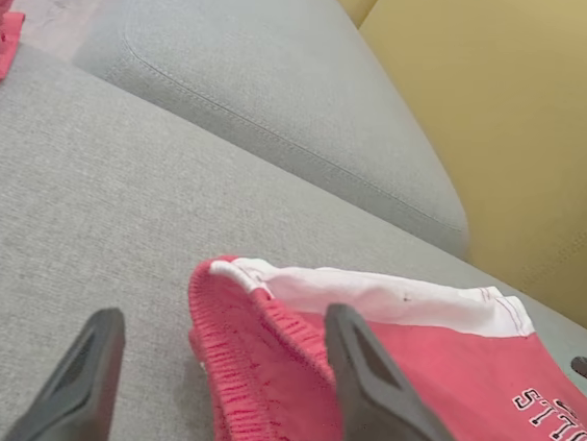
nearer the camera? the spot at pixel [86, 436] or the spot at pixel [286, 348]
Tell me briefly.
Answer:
The spot at pixel [86, 436], I think.
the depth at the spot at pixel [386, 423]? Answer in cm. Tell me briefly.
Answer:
Around 7.7 cm.
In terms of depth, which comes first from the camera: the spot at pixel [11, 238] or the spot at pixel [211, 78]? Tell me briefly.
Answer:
Should be the spot at pixel [11, 238].
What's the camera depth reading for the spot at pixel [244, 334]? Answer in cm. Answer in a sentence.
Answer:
It's roughly 18.5 cm from the lens.
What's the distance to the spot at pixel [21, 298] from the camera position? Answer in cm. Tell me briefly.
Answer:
18.3 cm, roughly.
